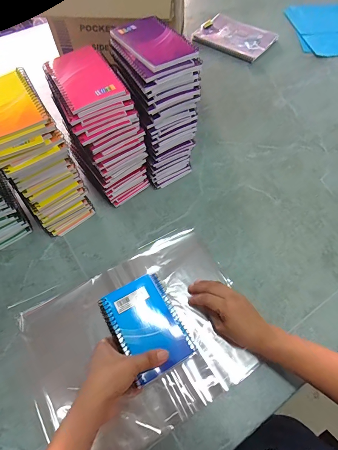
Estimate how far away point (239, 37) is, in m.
0.839
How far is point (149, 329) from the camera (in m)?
0.387
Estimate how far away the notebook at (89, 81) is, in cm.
41.9
